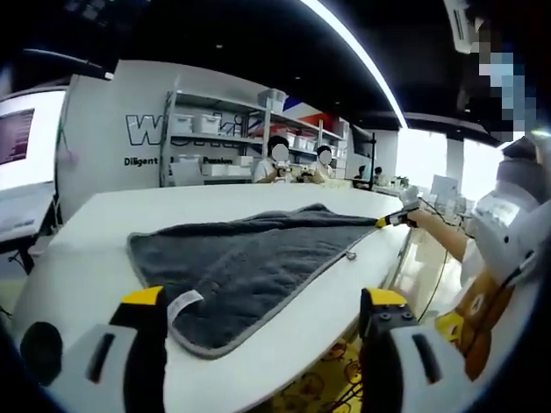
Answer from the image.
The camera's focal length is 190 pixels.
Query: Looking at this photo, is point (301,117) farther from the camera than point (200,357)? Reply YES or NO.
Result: YES
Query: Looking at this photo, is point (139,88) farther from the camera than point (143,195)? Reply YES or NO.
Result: YES
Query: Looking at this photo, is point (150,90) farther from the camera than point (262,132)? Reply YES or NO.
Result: NO
